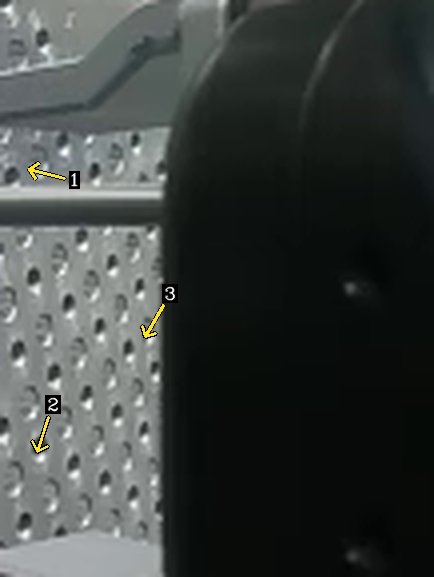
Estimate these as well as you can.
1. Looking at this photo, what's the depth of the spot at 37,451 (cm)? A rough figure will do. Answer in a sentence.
The picture puts the spot at 37,451 at a depth of 32 cm.
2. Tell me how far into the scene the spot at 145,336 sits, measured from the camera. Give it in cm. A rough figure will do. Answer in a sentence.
Along the camera's viewing axis, the spot at 145,336 is 38 cm out.
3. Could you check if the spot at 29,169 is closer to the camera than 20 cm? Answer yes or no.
No
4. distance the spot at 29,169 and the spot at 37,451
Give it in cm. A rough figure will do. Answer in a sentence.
The straight-line distance between the spot at 29,169 and the spot at 37,451 is 8 cm.
